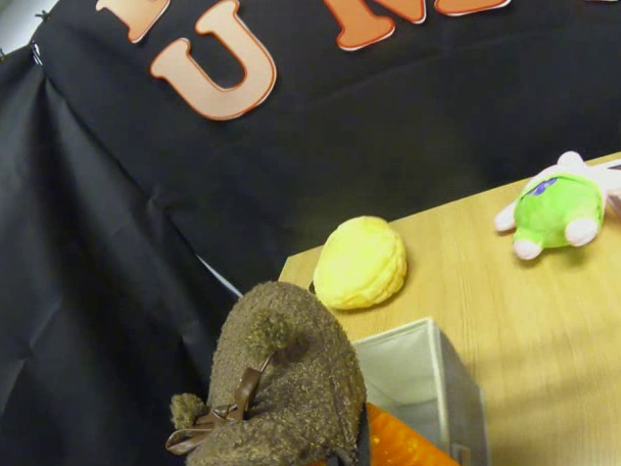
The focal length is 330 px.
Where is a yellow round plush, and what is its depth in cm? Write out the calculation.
Pixel: (361, 264)
Edge pixels: (313, 275), (406, 252)
Size in the image = √((406 - 313)² + (275 - 252)²) = 96 px
Real size ≈ 14.9 cm
Distance from the camera = focal length · real size / size in the image = 330 · 14.9 / 96 = 51.2 cm
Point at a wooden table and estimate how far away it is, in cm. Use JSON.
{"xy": [575, 345], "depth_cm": 31.5}
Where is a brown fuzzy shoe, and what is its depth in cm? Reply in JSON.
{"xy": [284, 386], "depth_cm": 12.2}
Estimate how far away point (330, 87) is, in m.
0.599
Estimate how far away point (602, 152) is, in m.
0.542
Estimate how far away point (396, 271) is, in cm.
50.1
